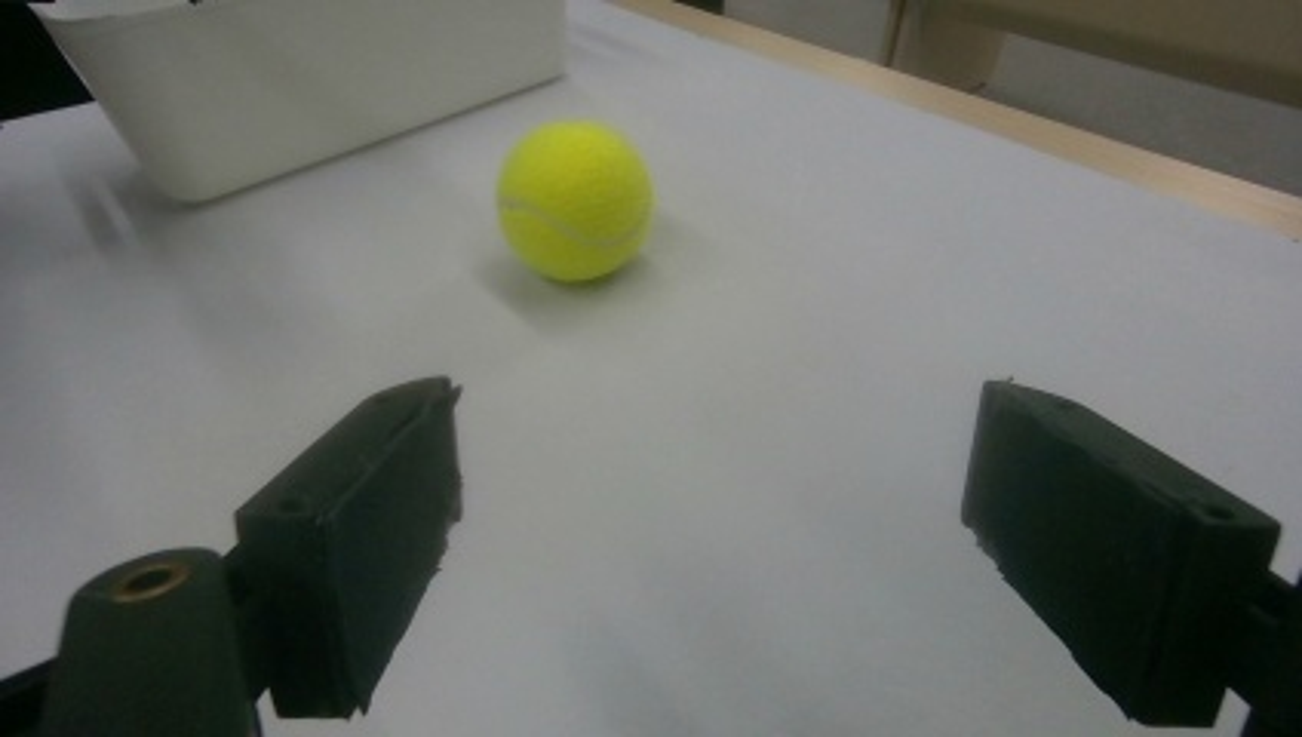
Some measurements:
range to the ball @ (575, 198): 0.262m
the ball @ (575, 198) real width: 0.065m
